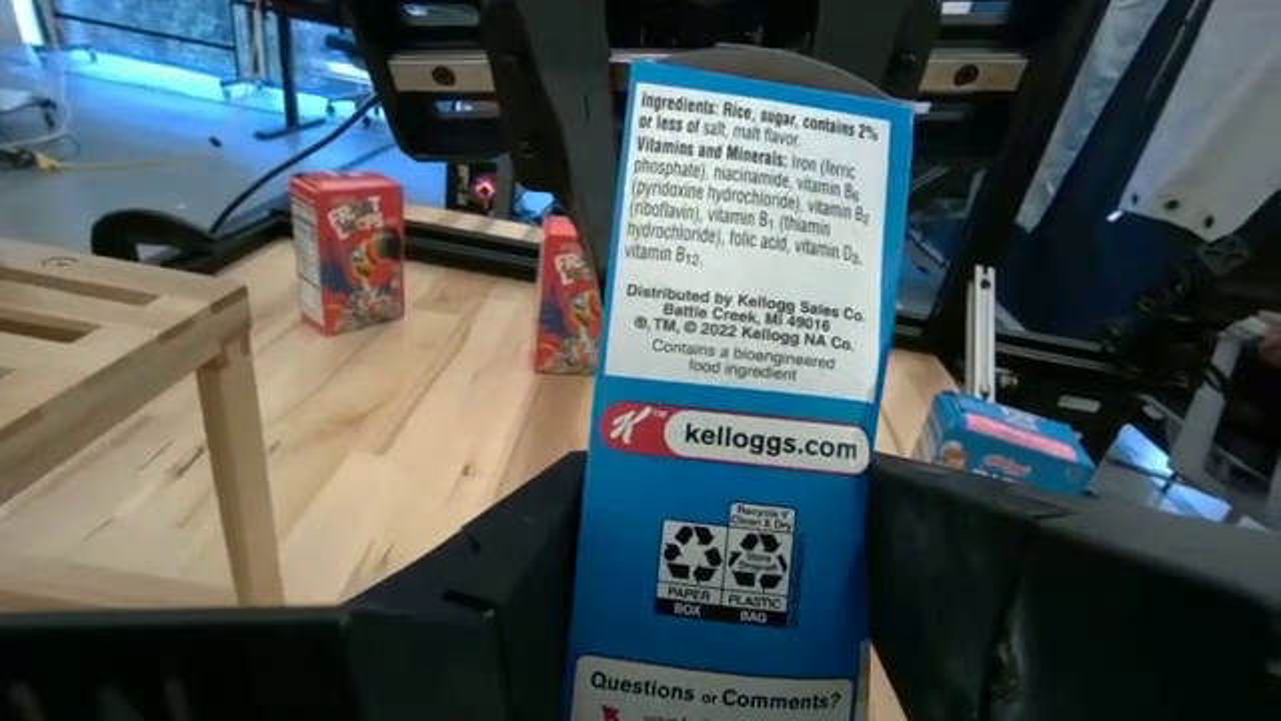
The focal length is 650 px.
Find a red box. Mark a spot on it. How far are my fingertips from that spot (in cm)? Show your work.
Where the fingertips would meet: at (707, 480), depth: about 11.0 cm
Red box: at (349, 203), depth: about 50.4 cm
Ahead = object depth - fingertip depth = 50.4 - 11.0 = 39.4 cm
Right of the fingertips: about -24.3 cm
Down from the fingertips: about -14.7 cm
Straight-line distance = sqrt(ahead^2 + right^2 + down^2) = sqrt(39.4^2 + (-24.3)^2 + (-14.7)^2) = 48.6 cm
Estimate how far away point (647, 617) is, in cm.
8.7
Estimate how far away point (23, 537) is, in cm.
32.1
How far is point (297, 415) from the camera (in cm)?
44.3
